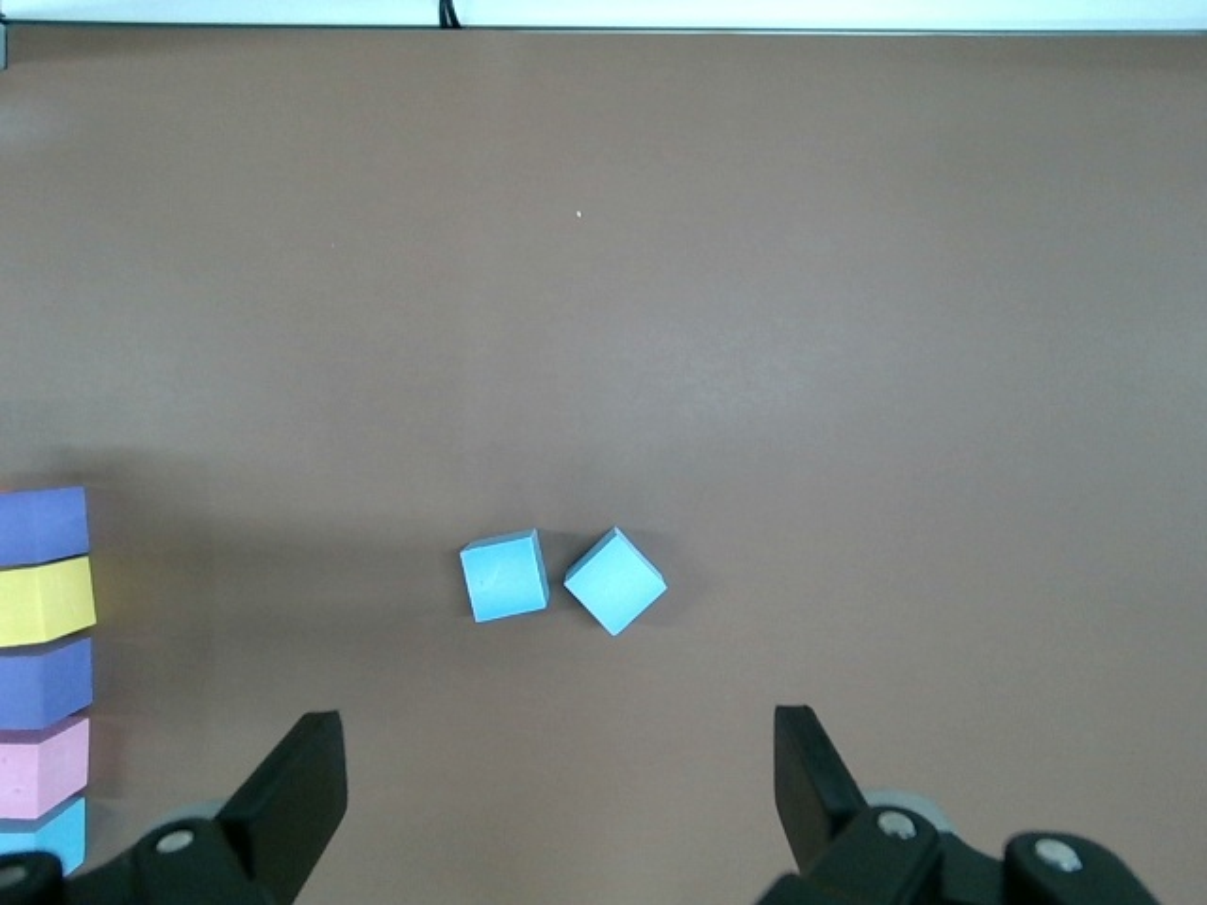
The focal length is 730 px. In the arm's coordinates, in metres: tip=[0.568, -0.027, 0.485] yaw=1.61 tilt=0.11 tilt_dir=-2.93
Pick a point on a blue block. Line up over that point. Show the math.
Blue block: pixel (613, 579)
Going straight down, the gripper lands at: (601, 516)
Error right in the picture ≈ 0.011 m
Error up in the picture ≈ -0.048 m
Picture right, in the arm's axes = (cos(yaw), sin(yaw)) = (cos(1.61), sin(1.61)) = (-0.039, 0.999)
Picture up, in the arm's axes = (-sin(yaw), cos(yaw)) = (-0.999, -0.039)
Move = error right × picture right + error up × picture up = 0.011 × (-0.039, 0.999) + (-0.048) × (-0.999, -0.039) = (0.048, 0.013) m
Goal = tip + move = (0.568, -0.027) + (0.048, 0.013) = (0.616, -0.014) m
Length of the move = √(0.048² + 0.013²) = 0.050 m
Lined up to begin with (within 0.02 m)? 0.050 ≥ 0.02, so no
